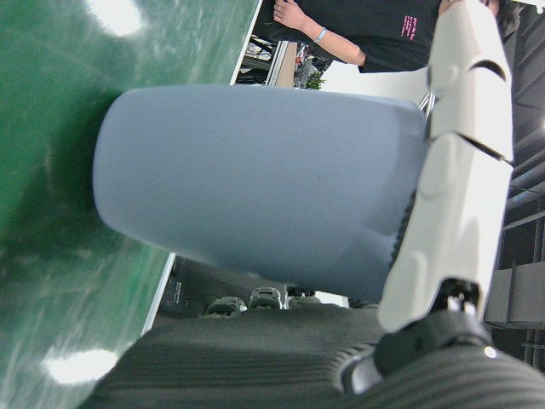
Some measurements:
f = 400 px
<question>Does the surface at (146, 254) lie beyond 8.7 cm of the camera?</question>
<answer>yes</answer>
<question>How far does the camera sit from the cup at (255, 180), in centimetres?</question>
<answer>10.7 cm</answer>
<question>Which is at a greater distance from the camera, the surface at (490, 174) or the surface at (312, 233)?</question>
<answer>the surface at (312, 233)</answer>
